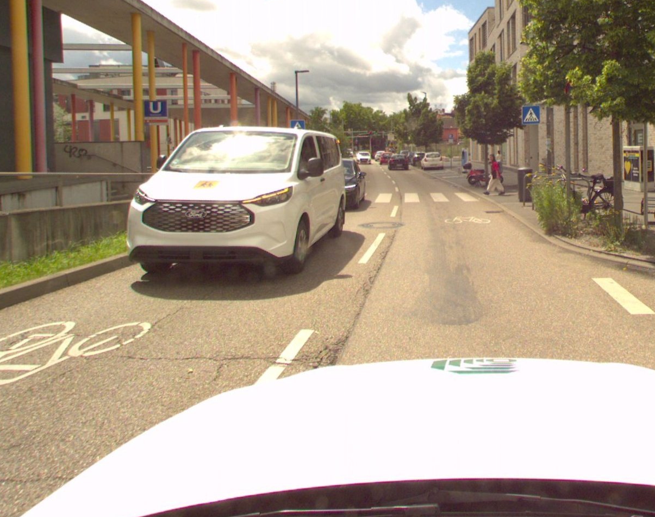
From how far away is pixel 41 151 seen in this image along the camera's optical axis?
15.3m

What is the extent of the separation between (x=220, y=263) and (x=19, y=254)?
248 centimetres

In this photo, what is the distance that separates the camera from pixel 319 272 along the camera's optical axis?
23.7ft

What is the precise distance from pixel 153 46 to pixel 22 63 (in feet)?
27.9

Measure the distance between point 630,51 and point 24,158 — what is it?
515 inches

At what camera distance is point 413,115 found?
4870 centimetres

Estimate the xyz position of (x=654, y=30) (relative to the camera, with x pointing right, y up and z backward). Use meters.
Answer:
(4.40, 2.98, -5.97)

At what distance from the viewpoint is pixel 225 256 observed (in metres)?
6.81

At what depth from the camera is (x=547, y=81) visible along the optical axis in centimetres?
938

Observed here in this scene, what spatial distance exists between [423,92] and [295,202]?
55.6 m

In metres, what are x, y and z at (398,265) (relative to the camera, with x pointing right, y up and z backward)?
(1.04, -0.10, -7.49)

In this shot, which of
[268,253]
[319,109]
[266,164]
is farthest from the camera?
[319,109]

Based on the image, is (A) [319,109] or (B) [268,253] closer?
(B) [268,253]

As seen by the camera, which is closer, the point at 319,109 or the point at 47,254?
the point at 47,254

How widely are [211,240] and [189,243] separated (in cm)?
24

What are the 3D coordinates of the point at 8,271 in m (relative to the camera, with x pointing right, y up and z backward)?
(-3.49, -0.05, -7.39)

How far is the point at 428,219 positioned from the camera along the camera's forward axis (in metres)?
12.2

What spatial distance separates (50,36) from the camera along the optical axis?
53.0 ft

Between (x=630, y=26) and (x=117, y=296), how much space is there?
7.53 meters

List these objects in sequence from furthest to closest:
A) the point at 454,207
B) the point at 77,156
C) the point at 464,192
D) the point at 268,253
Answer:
the point at 464,192 > the point at 77,156 > the point at 454,207 > the point at 268,253

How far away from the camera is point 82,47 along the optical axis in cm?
2466

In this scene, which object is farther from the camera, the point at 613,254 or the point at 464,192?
the point at 464,192

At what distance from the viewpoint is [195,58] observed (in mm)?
24280
